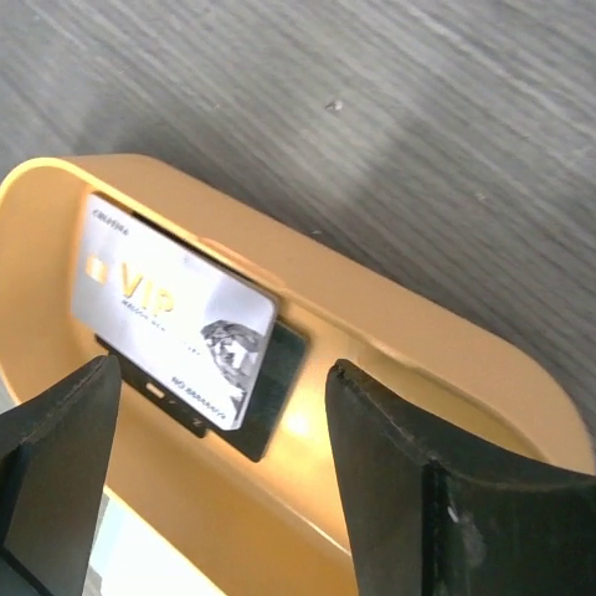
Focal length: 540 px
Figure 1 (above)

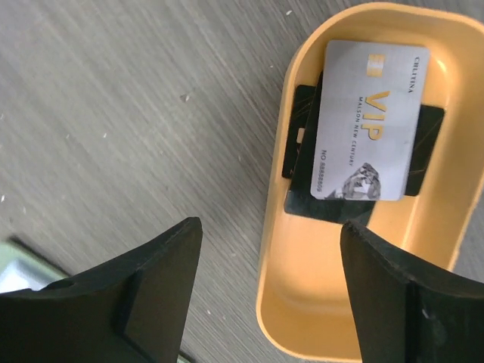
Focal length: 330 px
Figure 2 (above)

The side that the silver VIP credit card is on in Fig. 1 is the left.
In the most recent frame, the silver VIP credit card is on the right.
